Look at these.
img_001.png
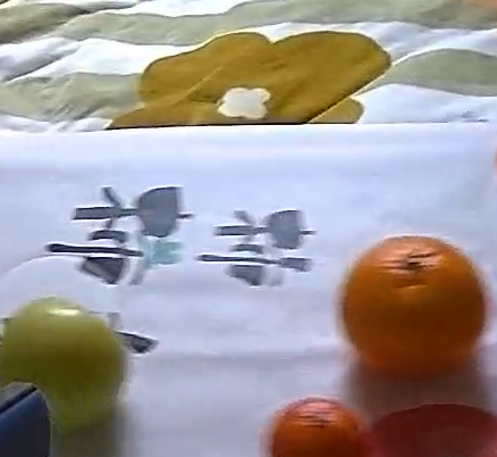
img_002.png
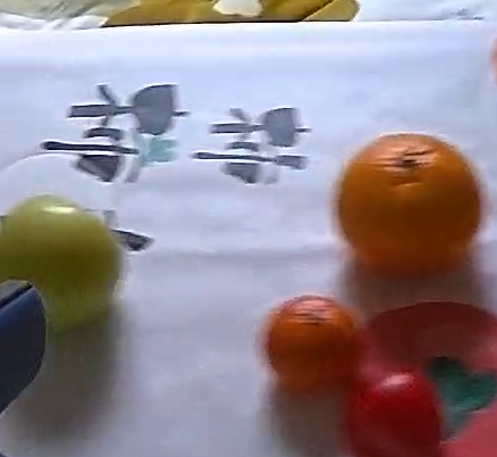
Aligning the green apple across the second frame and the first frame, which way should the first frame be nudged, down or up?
up
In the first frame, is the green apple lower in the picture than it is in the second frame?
yes
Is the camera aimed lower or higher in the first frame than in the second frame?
higher
